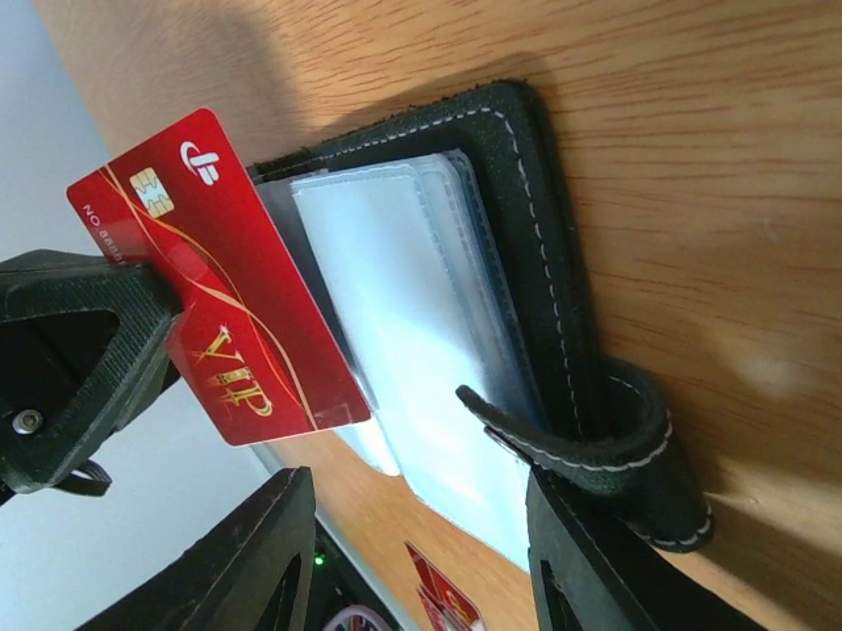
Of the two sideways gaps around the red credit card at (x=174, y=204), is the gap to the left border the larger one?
no

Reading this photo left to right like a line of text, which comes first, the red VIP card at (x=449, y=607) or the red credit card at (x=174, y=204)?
the red credit card

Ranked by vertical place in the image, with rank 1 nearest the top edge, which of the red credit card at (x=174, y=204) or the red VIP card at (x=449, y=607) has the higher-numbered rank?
the red VIP card

